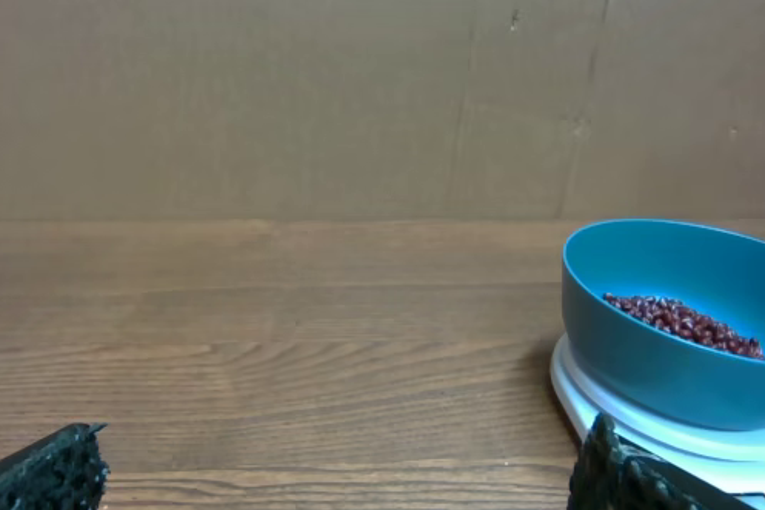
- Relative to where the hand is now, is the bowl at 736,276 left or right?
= right
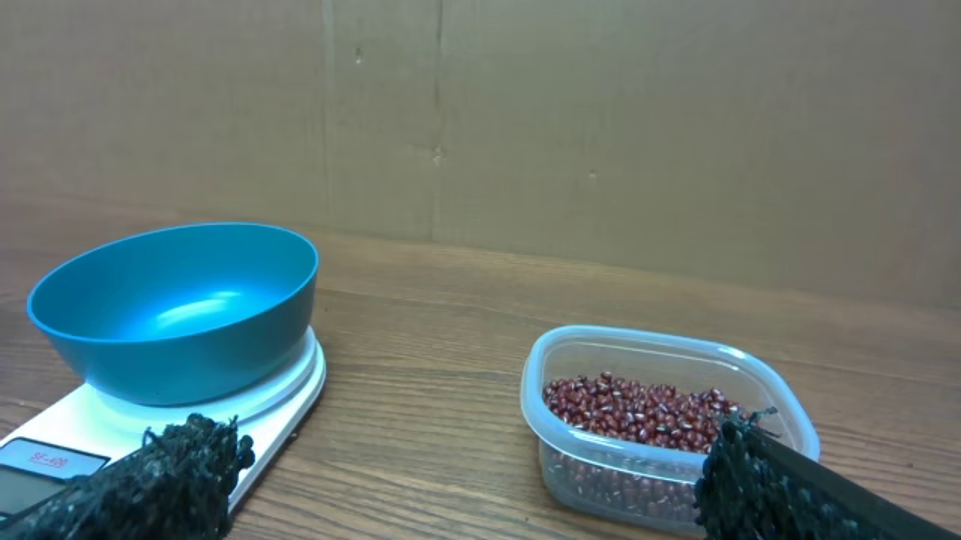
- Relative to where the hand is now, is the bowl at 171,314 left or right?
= left
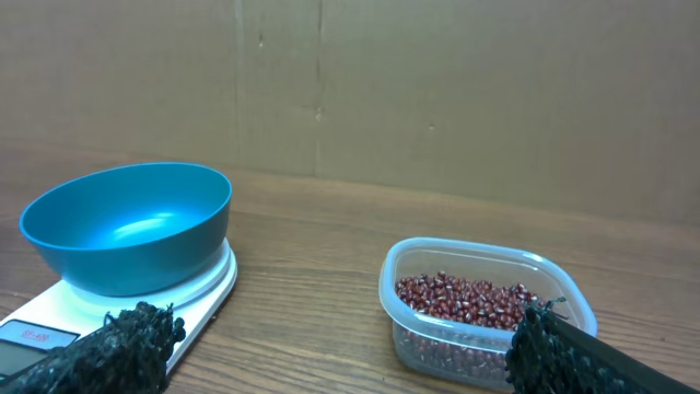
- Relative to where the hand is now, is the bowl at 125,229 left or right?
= left
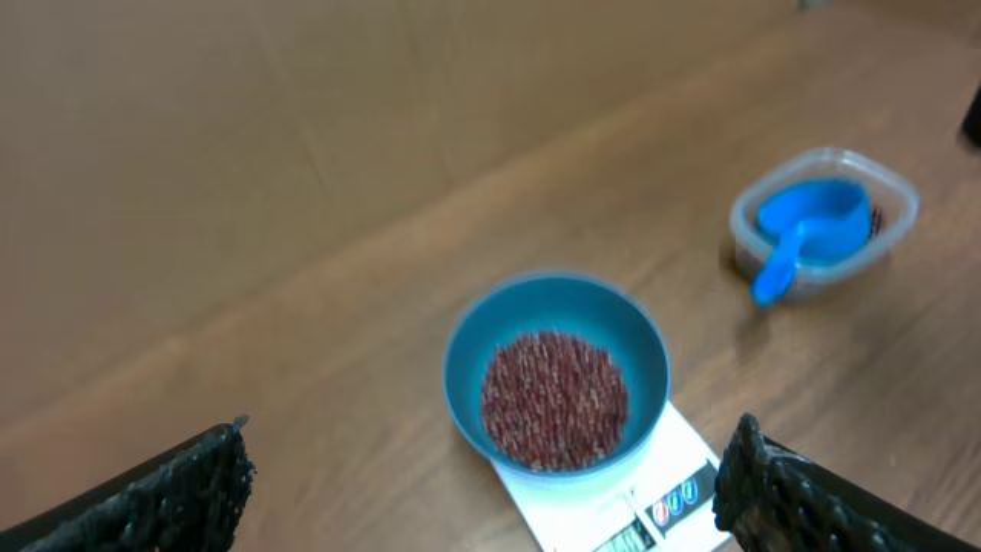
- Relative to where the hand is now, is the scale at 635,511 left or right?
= right
